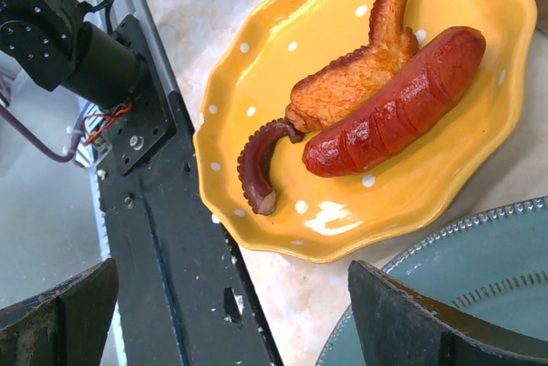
**In which lateral direction, left or right, does the grey-green plate at x=519, y=263 sit relative to the gripper?**
right

**What lateral offset do the fingertips have to make up to be aligned with the yellow dotted plate at x=340, y=213? Report lengths in centimeters. A rough figure will do. Number only. Count left as positive.**
-6

**How far apart are the fingertips and the sausage at x=424, y=91? Report lengths in centimeters. A rough figure will do. Number only.**
11

**how far in front of the tool tip is the yellow dotted plate at x=340, y=213, along the approach
Report lengths in centimeters. A rough figure will do. Number only.**
5

**depth of the grey-green plate at x=519, y=263
Report lengths in centimeters. A rough figure will do. Number only.**
15

